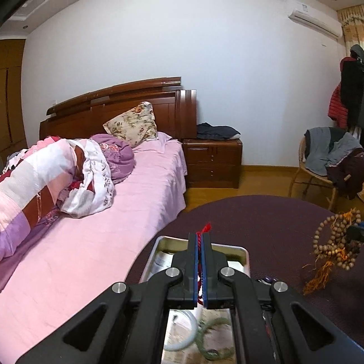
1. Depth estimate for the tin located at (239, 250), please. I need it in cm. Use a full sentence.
The tin located at (239, 250) has a depth from the camera of 25.3 centimetres.
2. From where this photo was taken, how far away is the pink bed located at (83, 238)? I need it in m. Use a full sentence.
The pink bed located at (83, 238) appears at a camera distance of 0.534 metres.
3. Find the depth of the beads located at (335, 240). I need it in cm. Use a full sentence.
Relative to the camera, the beads located at (335, 240) sits at a depth of 14.3 centimetres.
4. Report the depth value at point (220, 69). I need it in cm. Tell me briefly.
The range from the camera to point (220, 69) is 149.8 centimetres.
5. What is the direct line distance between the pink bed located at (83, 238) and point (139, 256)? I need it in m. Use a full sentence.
The actual distance between the pink bed located at (83, 238) and point (139, 256) is close to 0.379 metres.
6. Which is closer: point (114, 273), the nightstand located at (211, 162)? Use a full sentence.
When point (114, 273) and the nightstand located at (211, 162) are compared by distance to the camera, the closer is point (114, 273).
